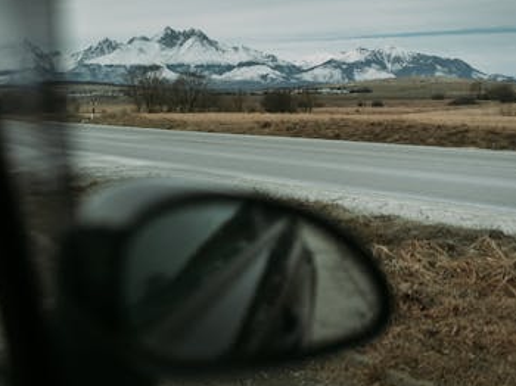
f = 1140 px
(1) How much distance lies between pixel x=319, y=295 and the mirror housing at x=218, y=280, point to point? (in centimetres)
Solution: 6.8 centimeters.
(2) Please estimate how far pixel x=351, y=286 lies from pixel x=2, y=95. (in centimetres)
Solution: 26.6 centimeters.
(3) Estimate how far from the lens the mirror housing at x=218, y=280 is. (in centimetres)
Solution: 76.1 centimeters.
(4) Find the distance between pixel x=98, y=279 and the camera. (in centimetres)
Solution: 76.1 centimeters.
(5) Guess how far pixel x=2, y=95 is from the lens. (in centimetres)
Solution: 76.1 centimeters.
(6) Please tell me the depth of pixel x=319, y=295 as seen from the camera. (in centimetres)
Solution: 76.2 centimeters.
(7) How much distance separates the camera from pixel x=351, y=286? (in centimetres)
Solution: 76.2 centimeters.
